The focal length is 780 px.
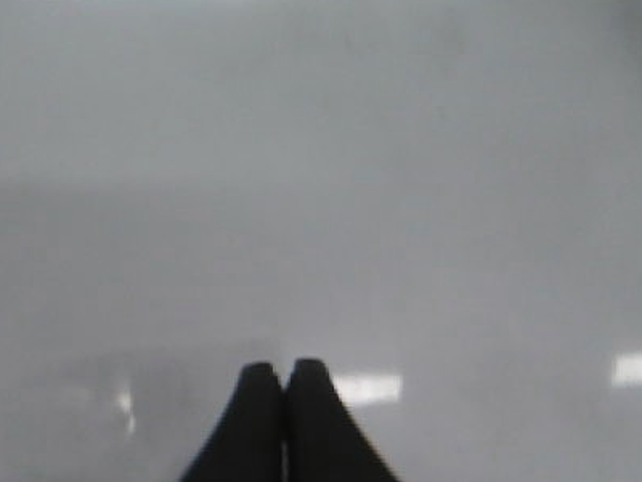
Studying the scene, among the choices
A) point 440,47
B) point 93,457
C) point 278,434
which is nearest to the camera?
point 278,434

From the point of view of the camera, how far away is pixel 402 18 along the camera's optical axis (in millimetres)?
176

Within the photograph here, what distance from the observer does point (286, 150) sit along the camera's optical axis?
0.551 ft

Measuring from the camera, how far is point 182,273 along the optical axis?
162 millimetres

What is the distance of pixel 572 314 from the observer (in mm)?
176

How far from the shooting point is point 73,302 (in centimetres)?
15.8

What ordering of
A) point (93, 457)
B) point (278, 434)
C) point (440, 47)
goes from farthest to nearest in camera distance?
point (440, 47) > point (93, 457) > point (278, 434)

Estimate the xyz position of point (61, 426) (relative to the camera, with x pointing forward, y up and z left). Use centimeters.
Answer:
(15.5, -3.6, 5.1)

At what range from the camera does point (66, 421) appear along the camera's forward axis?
0.509ft

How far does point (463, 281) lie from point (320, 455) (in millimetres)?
91

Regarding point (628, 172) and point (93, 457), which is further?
point (628, 172)

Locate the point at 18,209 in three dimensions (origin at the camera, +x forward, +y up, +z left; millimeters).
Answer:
(158, 6, 62)

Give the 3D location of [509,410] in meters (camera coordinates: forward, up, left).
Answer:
(0.169, -0.035, -0.039)

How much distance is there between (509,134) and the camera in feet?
0.576

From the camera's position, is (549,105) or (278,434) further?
(549,105)

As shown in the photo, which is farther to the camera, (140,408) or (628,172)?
(628,172)

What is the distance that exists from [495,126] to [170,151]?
2.81 inches

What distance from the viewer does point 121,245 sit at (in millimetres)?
160

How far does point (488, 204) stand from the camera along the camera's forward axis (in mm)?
173

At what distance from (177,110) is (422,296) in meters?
0.066

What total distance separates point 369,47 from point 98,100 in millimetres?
60

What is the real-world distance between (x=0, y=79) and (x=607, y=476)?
0.151 m

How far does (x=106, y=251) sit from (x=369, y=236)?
0.055 metres
